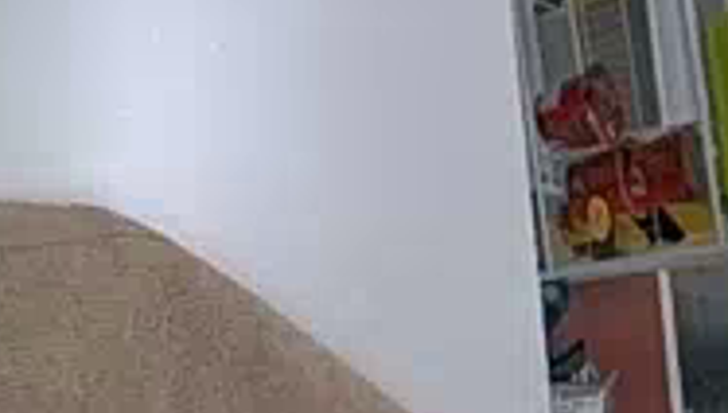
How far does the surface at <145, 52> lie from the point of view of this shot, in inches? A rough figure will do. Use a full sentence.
Looking through the camera, the surface at <145, 52> is about 12 inches away.

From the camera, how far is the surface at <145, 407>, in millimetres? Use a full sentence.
The surface at <145, 407> appears at a camera distance of 271 millimetres.

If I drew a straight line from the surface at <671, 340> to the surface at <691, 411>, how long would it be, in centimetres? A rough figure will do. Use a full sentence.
Measured point to point, the surface at <671, 340> and the surface at <691, 411> are 27 centimetres apart.

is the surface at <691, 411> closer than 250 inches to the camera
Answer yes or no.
Yes.

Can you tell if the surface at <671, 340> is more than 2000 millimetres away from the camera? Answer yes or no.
Yes.

